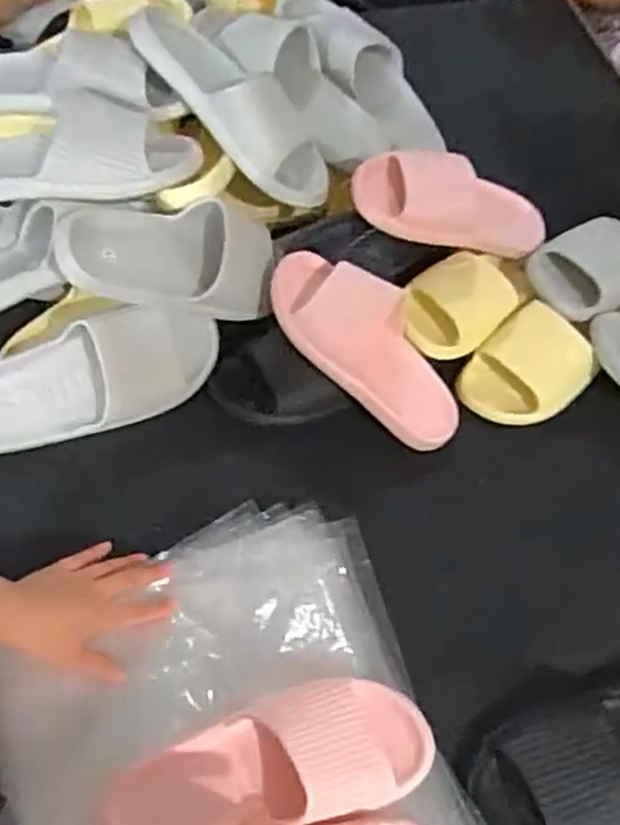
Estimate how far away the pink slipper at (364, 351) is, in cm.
75.3
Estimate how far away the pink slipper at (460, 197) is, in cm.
81.0
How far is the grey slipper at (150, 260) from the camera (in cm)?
72.8
